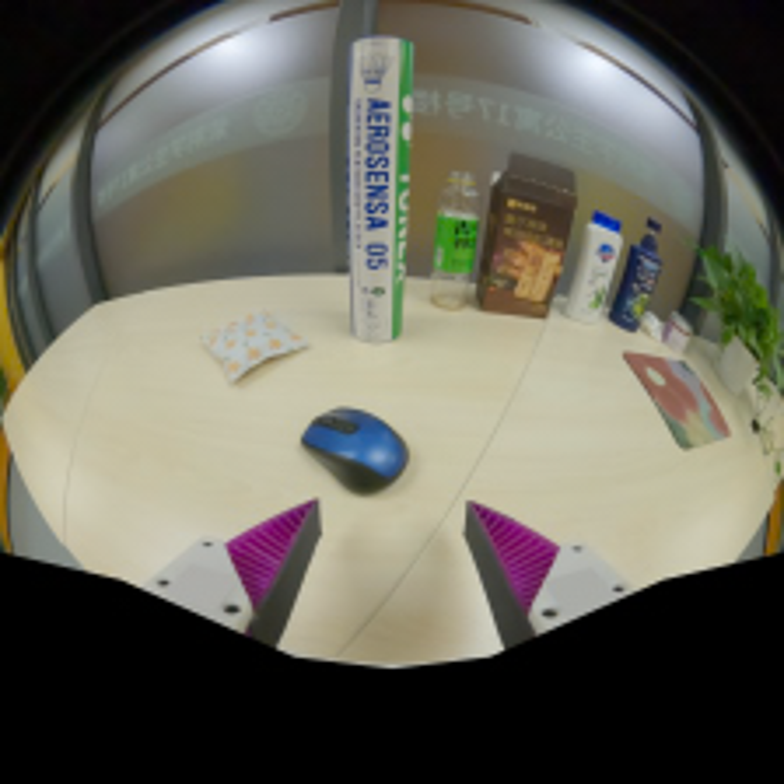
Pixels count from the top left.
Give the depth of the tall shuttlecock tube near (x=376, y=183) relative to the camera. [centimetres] 24.8
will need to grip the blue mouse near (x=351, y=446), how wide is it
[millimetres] 54
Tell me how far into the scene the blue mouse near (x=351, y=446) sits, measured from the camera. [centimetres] 22.6
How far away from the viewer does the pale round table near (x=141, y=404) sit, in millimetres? 288
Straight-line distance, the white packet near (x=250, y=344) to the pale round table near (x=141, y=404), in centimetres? 17.2
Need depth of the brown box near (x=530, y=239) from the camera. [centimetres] 36.2
